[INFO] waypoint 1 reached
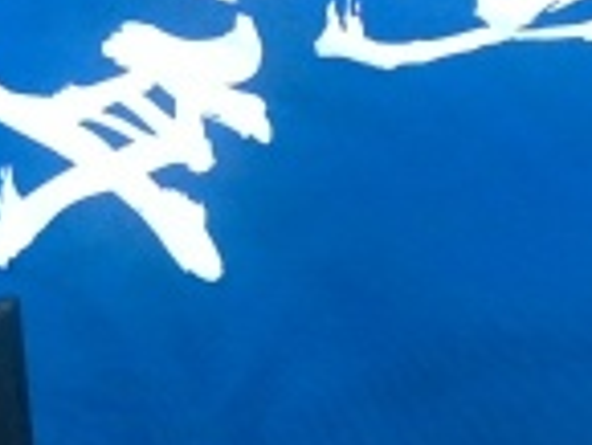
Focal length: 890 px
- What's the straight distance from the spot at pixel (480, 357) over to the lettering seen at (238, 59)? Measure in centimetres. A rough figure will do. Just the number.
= 8
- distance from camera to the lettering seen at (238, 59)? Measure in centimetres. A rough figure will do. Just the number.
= 18
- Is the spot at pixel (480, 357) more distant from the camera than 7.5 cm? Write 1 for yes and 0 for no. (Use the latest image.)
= 1
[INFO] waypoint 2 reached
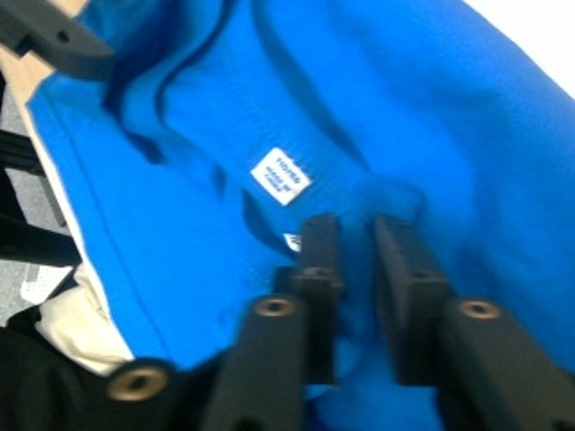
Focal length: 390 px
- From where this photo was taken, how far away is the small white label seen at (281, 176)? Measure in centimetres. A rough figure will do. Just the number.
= 13
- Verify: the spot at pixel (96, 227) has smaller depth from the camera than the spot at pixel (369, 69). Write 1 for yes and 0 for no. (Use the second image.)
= 0
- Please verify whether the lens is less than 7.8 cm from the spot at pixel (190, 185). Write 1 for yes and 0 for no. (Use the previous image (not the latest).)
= 0
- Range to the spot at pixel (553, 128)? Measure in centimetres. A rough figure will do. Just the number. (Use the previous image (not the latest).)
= 17
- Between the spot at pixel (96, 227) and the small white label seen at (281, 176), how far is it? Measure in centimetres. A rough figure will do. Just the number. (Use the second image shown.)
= 12
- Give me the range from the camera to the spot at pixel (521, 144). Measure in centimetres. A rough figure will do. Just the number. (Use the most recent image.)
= 9
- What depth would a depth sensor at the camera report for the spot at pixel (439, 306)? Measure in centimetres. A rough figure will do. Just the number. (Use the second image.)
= 7
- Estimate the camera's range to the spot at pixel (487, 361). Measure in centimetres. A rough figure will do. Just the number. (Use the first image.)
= 15
